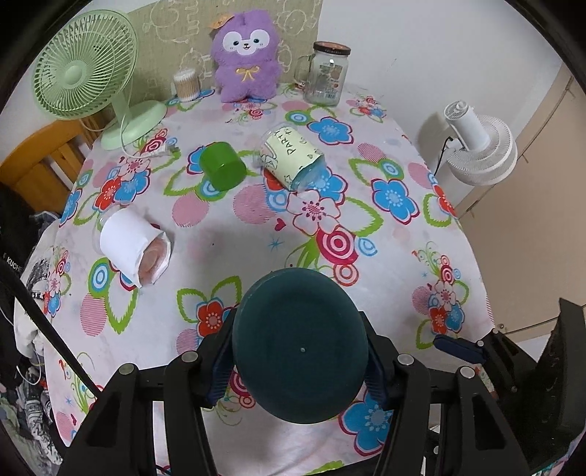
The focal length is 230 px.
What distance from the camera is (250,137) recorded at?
328mm

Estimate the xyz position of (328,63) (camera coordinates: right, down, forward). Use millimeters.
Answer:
(61, -357, 300)

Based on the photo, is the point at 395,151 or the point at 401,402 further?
the point at 395,151

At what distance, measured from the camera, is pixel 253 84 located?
13.53 inches

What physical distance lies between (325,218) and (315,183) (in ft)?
0.189

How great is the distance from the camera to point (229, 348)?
8.6 centimetres

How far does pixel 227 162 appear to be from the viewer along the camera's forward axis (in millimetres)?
241

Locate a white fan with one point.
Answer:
[480,146]

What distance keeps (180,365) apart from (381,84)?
2.359 ft

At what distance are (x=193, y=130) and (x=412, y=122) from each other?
684 millimetres

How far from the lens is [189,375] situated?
2.61 inches

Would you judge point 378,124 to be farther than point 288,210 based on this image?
Yes

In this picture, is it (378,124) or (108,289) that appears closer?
(108,289)

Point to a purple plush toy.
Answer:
[245,54]

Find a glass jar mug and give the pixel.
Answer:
(325, 73)

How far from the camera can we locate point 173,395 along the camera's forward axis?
0.175ft

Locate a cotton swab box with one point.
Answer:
(186, 86)

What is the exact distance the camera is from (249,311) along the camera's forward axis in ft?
0.266

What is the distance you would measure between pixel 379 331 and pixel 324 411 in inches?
6.82

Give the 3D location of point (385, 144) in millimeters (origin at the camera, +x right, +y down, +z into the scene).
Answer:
(167, -205, 357)

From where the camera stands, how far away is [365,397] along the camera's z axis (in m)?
0.193

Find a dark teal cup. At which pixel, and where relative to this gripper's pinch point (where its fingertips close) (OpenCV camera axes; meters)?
(300, 344), offset (0.002, -0.003, -0.053)

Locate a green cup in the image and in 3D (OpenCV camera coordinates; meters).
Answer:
(221, 165), at (-0.086, -0.106, 0.240)
